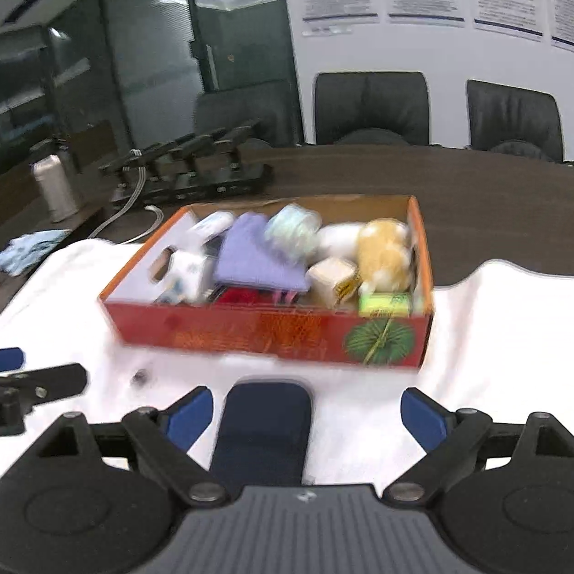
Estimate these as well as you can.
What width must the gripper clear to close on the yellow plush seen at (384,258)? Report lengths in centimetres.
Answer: 5.6 centimetres.
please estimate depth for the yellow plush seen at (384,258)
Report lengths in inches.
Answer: 13.0 inches.
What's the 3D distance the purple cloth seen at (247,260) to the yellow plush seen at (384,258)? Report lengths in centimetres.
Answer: 14.1 centimetres.
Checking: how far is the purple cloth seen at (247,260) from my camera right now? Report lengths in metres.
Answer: 0.351 metres.
